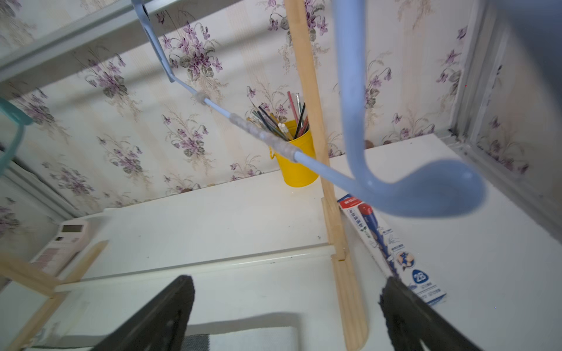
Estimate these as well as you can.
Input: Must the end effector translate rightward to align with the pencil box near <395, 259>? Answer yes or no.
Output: yes
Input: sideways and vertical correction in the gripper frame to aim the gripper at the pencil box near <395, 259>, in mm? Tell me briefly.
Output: Move 154 millimeters right and 132 millimeters down.
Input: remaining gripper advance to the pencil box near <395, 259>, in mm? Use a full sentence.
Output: Along the gripper's pointing direction, the pencil box near <395, 259> lies ahead of the fingertips by 135 millimeters.
